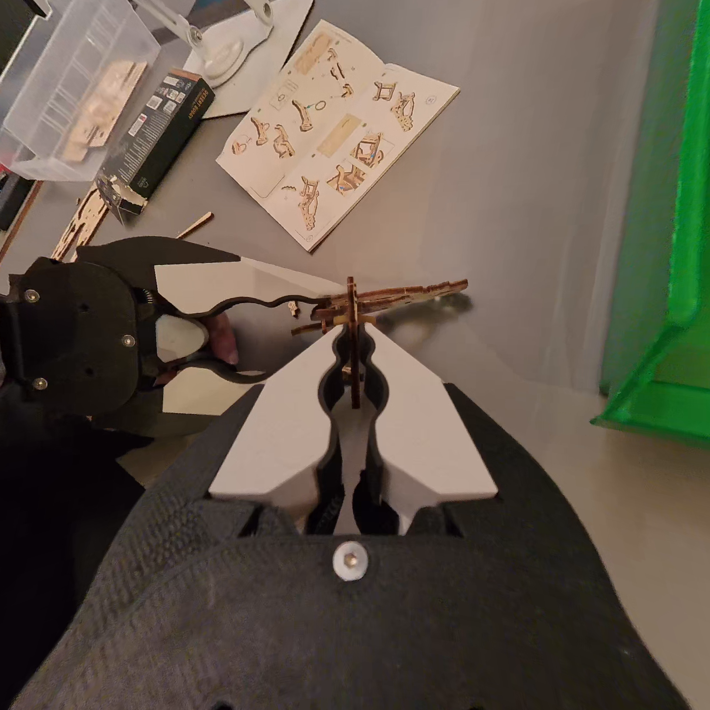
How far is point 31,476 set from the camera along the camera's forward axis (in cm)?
25.0

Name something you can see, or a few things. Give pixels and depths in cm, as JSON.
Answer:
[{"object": "wooden model", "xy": [384, 301], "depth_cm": 16.0}]

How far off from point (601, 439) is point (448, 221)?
15.1 cm

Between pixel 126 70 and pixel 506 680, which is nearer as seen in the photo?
pixel 506 680

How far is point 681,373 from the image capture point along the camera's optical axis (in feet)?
0.428

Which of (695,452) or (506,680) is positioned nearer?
(506,680)

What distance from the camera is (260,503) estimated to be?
2.44 inches

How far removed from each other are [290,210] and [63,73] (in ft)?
1.550

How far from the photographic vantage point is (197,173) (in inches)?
13.95

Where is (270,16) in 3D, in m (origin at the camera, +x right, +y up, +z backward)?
(-0.097, 0.388, -0.342)

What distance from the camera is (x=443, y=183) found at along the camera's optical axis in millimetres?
209

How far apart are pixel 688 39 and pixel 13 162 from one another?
33.37 inches

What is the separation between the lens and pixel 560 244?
16.6 centimetres

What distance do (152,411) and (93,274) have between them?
7.0 centimetres

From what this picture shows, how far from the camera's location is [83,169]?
0.478 meters

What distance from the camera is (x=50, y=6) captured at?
1.692 ft

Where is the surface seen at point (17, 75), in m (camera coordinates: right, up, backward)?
(-0.576, 0.477, -0.508)

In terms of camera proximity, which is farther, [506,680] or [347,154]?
[347,154]
